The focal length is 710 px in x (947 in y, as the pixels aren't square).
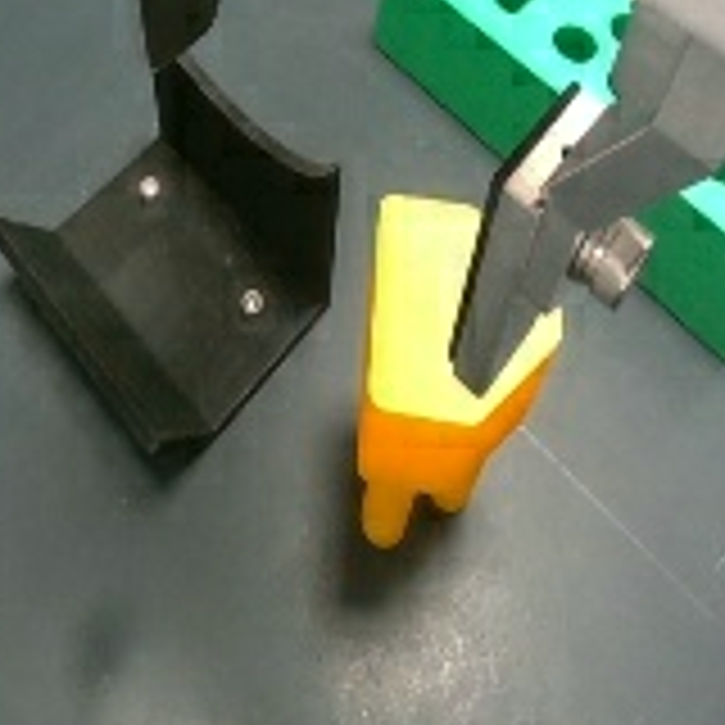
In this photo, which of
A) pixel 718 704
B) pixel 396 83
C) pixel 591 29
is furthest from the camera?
pixel 396 83

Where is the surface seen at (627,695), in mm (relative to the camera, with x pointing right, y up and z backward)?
(100, -95, -288)

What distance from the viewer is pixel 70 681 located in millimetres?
265

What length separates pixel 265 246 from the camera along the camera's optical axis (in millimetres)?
344

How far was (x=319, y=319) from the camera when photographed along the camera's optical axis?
13.37 inches

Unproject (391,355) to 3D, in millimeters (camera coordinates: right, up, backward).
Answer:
(8, 2, -218)

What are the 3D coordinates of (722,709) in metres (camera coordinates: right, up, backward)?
(0.135, -0.098, -0.290)

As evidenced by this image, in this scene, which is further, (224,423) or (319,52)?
(319,52)

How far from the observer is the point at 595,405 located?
33.7cm

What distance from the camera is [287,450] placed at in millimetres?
312

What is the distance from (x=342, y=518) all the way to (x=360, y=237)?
0.114 m

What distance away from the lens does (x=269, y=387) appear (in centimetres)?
32.3

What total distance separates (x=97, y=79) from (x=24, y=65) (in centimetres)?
4.5

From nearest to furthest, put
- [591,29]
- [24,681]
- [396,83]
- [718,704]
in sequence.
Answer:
1. [24,681]
2. [718,704]
3. [591,29]
4. [396,83]

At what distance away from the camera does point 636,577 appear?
1.006 feet

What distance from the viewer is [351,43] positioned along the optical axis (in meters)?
0.418

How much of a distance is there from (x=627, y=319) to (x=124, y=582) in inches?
9.85

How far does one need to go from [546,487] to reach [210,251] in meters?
0.174

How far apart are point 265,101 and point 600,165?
1.039 feet

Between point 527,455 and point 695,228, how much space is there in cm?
10.6

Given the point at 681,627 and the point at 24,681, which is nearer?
the point at 24,681

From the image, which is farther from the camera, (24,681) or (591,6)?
(591,6)

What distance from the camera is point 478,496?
31.3 centimetres
